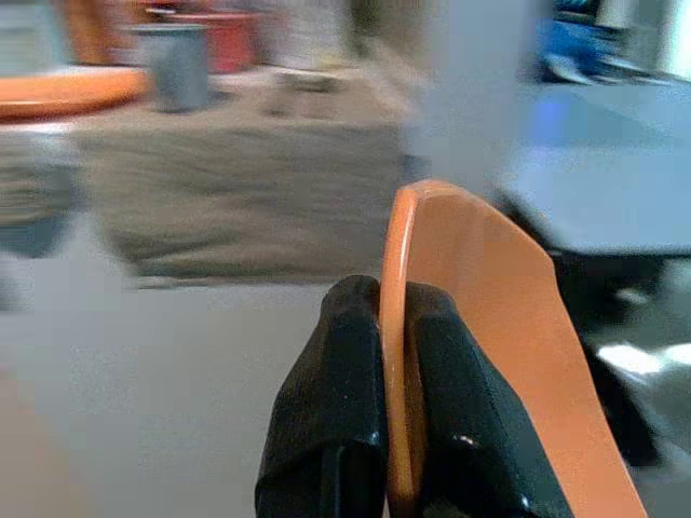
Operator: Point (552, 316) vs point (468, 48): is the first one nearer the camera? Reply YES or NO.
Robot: YES.
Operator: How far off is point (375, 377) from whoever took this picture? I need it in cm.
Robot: 6.3 cm.
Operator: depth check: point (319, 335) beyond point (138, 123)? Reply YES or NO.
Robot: NO.
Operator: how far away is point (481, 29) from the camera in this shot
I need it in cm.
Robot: 38.9 cm.
